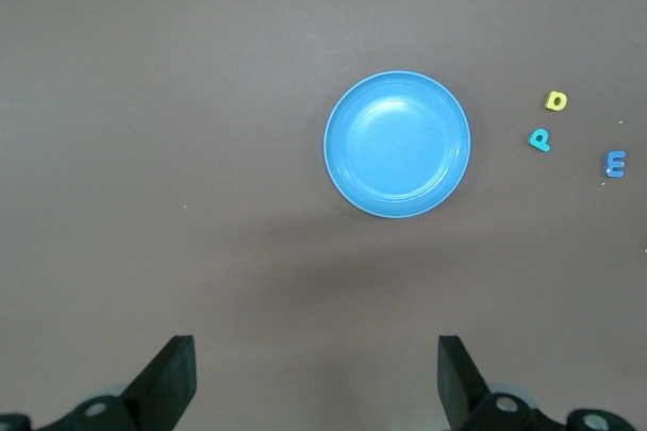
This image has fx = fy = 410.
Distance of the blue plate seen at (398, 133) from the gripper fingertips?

43 cm

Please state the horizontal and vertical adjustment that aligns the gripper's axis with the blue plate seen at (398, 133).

8 cm right, 10 cm up

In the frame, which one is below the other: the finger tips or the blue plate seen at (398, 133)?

the finger tips

